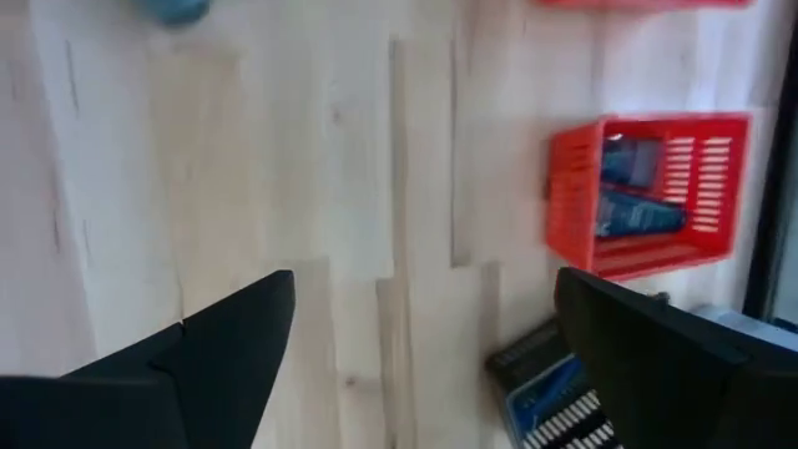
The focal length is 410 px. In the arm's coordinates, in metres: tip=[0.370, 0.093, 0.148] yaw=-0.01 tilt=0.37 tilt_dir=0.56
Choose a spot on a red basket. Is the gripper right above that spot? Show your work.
Red basket: pixel (705, 137)
Going straight down, the gripper lands at: (336, 213)
Error right in the picture ≈ 0.293 m
Error up in the picture ≈ 0.053 m
Picture right, in the arm's axes = (cos(yaw), sin(yaw)) = (cos(-0.01), sin(-0.01)) = (1.000, -0.010)
Picture up, in the arm's axes = (-sin(yaw), cos(yaw)) = (0.010, 1.000)
Move = error right · picture right + error up · picture up = 0.293 · (1.000, -0.010) + 0.053 · (0.010, 1.000) = (0.294, 0.050) m
Target = tip + move = (0.370, 0.093) + (0.294, 0.050) = (0.664, 0.143) m
Length of the move = √(0.294² + 0.050²) = 0.298 m
Lined up (within 0.02 m)? 0.298 ≥ 0.02, so no
